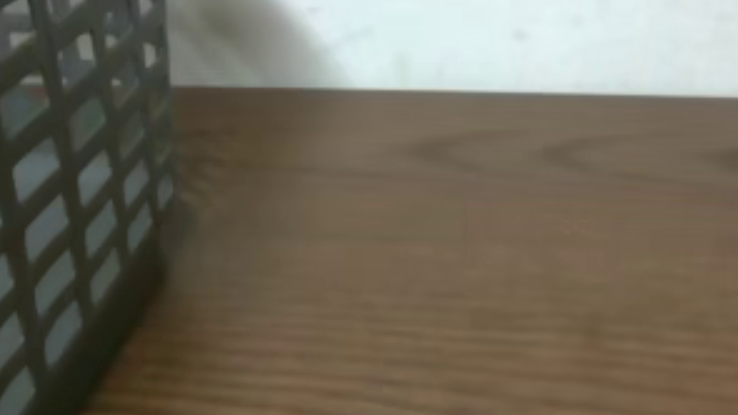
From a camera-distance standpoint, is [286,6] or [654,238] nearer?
[654,238]

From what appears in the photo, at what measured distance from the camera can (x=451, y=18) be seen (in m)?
0.590

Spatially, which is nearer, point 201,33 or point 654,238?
point 654,238

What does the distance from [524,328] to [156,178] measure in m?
0.198

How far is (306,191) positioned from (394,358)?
0.161 metres

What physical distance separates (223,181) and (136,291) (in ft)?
0.386

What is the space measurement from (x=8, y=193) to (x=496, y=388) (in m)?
0.199

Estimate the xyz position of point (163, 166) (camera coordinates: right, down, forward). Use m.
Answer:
(-0.104, -0.021, 0.437)

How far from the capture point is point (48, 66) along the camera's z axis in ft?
1.005

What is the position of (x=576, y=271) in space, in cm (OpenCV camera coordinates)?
(10.7, 3.3, 40.7)

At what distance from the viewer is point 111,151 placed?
1.223ft

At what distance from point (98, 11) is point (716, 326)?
0.990 ft

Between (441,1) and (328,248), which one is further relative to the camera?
(441,1)

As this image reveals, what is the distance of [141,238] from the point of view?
41.5 cm

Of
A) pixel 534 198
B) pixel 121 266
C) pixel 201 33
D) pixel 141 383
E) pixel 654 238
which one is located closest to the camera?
pixel 141 383

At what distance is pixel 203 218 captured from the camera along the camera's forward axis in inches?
18.65

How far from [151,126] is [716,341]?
0.288 metres

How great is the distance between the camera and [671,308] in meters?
0.376

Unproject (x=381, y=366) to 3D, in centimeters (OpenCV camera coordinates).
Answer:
(0.7, 7.0, 35.7)

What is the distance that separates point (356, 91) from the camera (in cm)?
62.0

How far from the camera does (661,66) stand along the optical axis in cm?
58.4

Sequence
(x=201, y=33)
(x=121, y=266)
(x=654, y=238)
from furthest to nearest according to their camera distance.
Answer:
(x=201, y=33) > (x=654, y=238) > (x=121, y=266)

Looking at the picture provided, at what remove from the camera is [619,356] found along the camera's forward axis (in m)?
0.351
